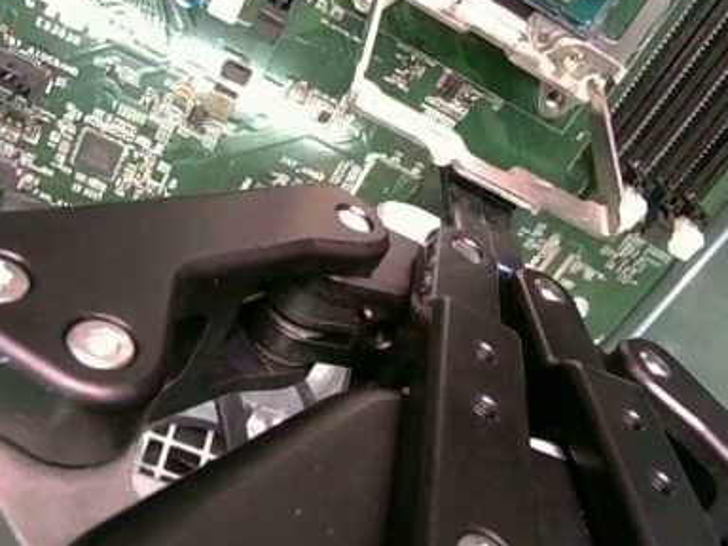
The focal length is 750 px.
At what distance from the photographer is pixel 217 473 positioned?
7.1 centimetres

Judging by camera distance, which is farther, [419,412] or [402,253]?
[402,253]

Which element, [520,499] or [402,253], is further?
[402,253]

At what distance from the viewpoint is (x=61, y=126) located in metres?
0.20

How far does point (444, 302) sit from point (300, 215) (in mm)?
25

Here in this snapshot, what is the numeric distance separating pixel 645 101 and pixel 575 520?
0.460ft

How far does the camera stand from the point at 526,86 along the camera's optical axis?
0.20m

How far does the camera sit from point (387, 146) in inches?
8.09

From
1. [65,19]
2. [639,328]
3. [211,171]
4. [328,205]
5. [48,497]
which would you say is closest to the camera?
[48,497]

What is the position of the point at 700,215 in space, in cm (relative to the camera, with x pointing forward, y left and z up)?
(20.0, -9.2, 1.6)

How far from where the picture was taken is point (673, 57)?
7.36 inches

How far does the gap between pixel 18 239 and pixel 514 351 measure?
0.06 meters

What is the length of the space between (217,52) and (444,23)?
0.06 meters

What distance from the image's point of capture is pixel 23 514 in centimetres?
6.5

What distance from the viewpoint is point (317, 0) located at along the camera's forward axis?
0.606 ft

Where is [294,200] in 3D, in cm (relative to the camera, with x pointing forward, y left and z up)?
(11.3, 1.0, 1.1)

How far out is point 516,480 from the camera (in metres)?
0.08

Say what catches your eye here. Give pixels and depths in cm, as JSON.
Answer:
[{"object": "cpu cover", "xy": [486, 173], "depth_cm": 15.9}]
